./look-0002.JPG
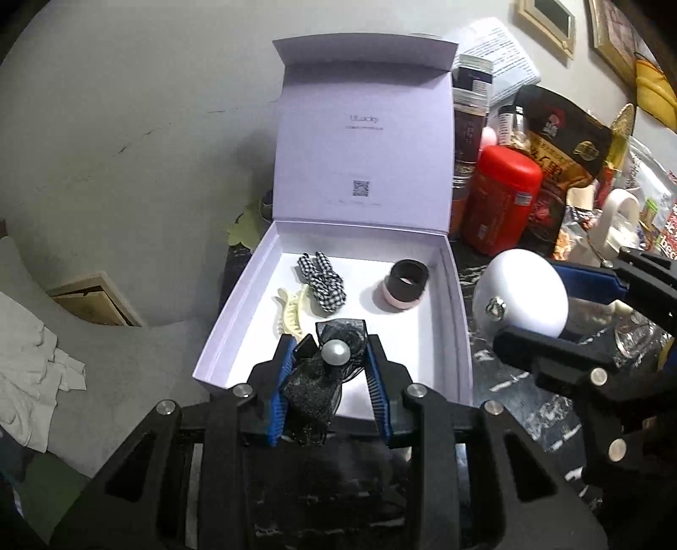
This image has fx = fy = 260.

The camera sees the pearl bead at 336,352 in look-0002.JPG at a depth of 3.8 inches.
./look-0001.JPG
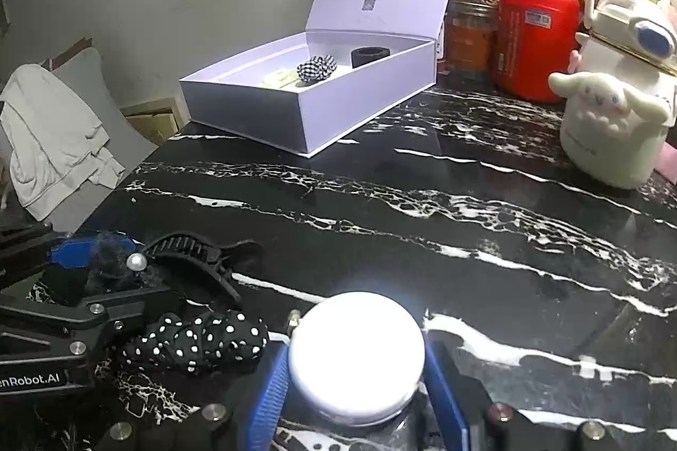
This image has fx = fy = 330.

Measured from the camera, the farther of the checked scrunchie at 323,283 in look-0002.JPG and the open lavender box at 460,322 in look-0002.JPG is the checked scrunchie.
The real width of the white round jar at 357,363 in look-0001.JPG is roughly 1.9 inches.
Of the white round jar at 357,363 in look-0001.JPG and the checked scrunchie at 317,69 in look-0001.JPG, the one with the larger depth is the checked scrunchie.
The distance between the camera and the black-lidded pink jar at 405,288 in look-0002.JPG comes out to 10.2 inches.
